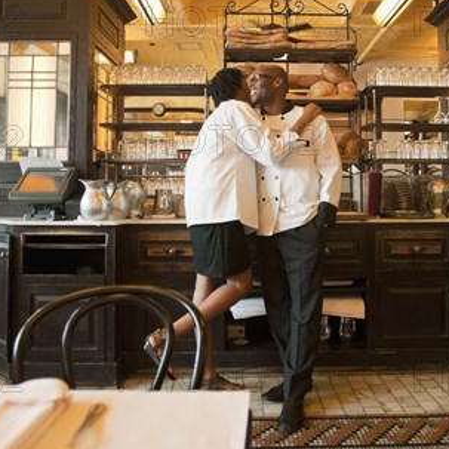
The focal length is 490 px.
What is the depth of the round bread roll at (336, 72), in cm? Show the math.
Endpoints: (321, 73), (350, 73)
Actual size ≈ 23.3 cm
Size in pixels = 350 − 321 = 29 px
Depth = focal length × actual size / size in pixels = 490 × 23.3 / 29 = 393.7 cm
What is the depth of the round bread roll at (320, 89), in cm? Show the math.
Endpoints: (308, 90), (336, 88)
Actual size ≈ 22.2 cm
Size in pixels = √((336 − 308)² + (90 − 88)²) = 28 px
Depth = focal length × actual size / size in pixels = 490 × 22.2 / 28 = 388.5 cm
